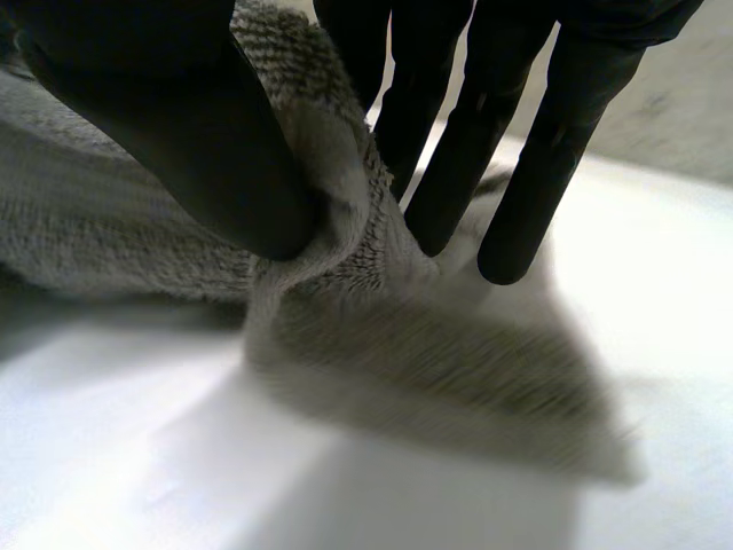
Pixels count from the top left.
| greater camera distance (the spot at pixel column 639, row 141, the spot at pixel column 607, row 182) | spot at pixel column 639, row 141 |
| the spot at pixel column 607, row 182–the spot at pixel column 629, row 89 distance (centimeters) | 16.7 |
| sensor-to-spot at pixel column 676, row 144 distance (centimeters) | 52.9 |
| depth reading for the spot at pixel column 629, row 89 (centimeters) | 53.4 |
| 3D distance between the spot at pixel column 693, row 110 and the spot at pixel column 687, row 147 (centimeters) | 4.1 |
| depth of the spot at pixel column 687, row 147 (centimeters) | 52.4 |
